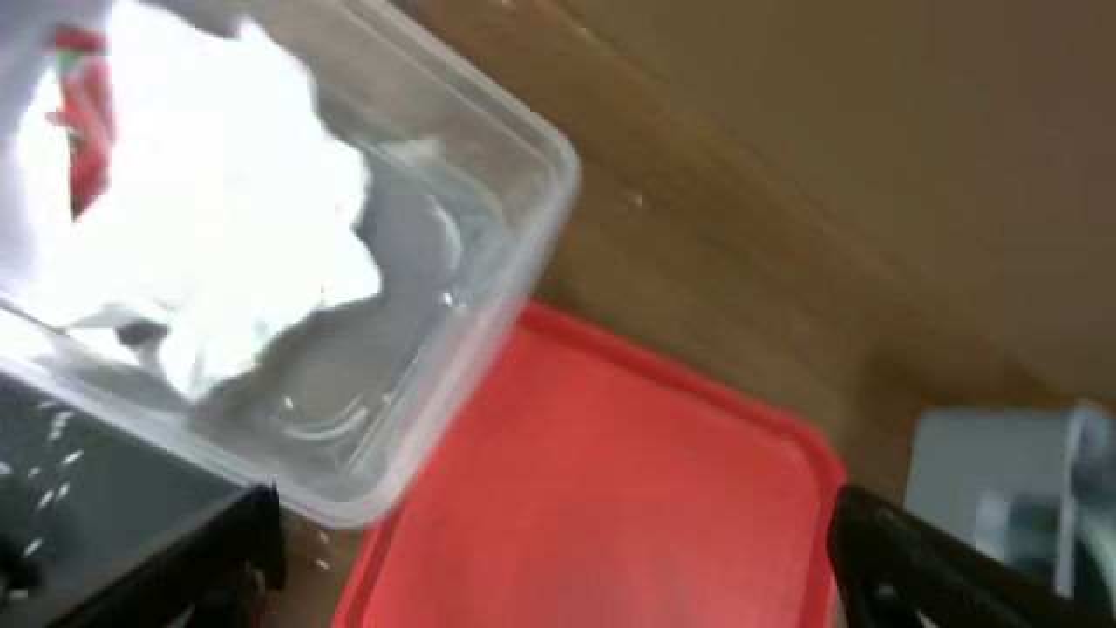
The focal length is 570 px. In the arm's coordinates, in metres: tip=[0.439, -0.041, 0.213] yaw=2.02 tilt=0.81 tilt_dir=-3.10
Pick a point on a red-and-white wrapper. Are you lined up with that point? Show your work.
Red-and-white wrapper: at (75, 107)
Where the gripper would land if lowered straight down: (393, 485)
Error right in the picture ~ -0.156 m
Error up in the picture ~ 0.164 m
Picture right, in the arm's axes = (cos(yaw), sin(yaw)) = (cos(2.02), sin(2.02)) = (-0.434, 0.901)
Picture up, in the arm's axes = (-sin(yaw), cos(yaw)) = (-0.901, -0.434)
Move = error right * picture right + error up * picture up = -0.156 * (-0.434, 0.901) + 0.164 * (-0.901, -0.434) = (-0.080, -0.212) m
Target = tip + move = (0.439, -0.041) + (-0.080, -0.212) = (0.359, -0.253) m
Length of the move = sqrt((-0.080)**2 + (-0.212)**2) = 0.227 m
Lined up (within 0.02 m)? 0.227 >= 0.02, so no
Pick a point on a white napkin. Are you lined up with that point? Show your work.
White napkin: at (225, 201)
Where the gripper would land if lowered straight down: (393, 485)
Error right in the picture ~ -0.091 m
Error up in the picture ~ 0.128 m
Picture right, in the arm's axes = (cos(yaw), sin(yaw)) = (cos(2.02), sin(2.02)) = (-0.434, 0.901)
Picture up, in the arm's axes = (-sin(yaw), cos(yaw)) = (-0.901, -0.434)
Move = error right * picture right + error up * picture up = -0.091 * (-0.434, 0.901) + 0.128 * (-0.901, -0.434) = (-0.076, -0.138) m
Target = tip + move = (0.439, -0.041) + (-0.076, -0.138) = (0.363, -0.179) m
Length of the move = sqrt((-0.076)**2 + (-0.138)**2) = 0.158 m
Lined up (within 0.02 m)? 0.158 >= 0.02, so no
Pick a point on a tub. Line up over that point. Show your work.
Tub: at (497, 227)
Where the gripper would land if lowered straight down: (393, 485)
Error right in the picture ~ 0.046 m
Error up in the picture ~ 0.146 m
Picture right, in the arm's axes = (cos(yaw), sin(yaw)) = (cos(2.02), sin(2.02)) = (-0.434, 0.901)
Picture up, in the arm's axes = (-sin(yaw), cos(yaw)) = (-0.901, -0.434)
Move = error right * picture right + error up * picture up = 0.046 * (-0.434, 0.901) + 0.146 * (-0.901, -0.434) = (-0.152, -0.022) m
Target = tip + move = (0.439, -0.041) + (-0.152, -0.022) = (0.287, -0.063) m
Length of the move = sqrt((-0.152)**2 + (-0.022)**2) = 0.154 m
Lined up before moving (within 0.02 m)? 0.154 >= 0.02, so no
